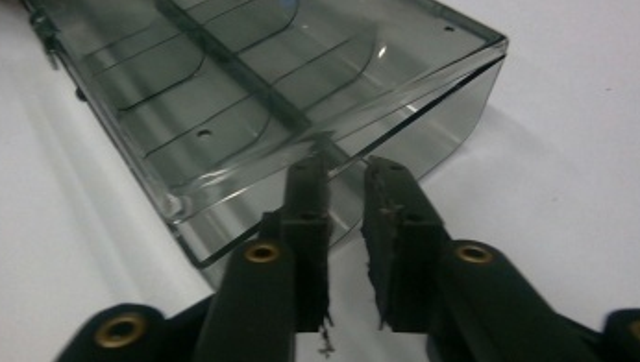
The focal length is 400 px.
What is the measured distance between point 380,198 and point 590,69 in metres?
0.17

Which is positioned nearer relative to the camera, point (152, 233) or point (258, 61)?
point (152, 233)

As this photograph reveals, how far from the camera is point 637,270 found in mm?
140

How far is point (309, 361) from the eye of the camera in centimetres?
12.7

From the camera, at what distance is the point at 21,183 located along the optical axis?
172 millimetres

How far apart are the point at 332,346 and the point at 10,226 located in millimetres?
139

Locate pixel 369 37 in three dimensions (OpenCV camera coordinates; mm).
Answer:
(23, -68, 190)

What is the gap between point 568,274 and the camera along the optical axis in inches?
5.50

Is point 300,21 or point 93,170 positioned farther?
point 300,21

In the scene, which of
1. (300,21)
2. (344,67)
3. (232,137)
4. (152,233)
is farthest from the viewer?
(300,21)

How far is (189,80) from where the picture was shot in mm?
203

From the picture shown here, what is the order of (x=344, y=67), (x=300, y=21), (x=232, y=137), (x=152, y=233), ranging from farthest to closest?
(x=300, y=21) > (x=344, y=67) > (x=232, y=137) > (x=152, y=233)

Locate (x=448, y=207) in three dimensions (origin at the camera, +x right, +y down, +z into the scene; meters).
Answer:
(0.049, 0.010, 0.156)

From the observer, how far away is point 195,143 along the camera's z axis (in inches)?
7.06

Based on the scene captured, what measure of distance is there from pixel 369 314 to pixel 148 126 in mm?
130

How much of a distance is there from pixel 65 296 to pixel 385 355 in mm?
114

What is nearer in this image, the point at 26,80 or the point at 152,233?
the point at 152,233

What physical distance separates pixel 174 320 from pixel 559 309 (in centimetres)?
12.4

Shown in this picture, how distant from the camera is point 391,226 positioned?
78mm

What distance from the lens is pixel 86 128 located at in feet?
0.63

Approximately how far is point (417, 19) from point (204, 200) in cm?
11.2

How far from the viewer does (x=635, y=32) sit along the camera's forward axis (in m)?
0.21

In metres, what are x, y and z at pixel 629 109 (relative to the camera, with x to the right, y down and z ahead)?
(0.137, -0.032, 0.182)
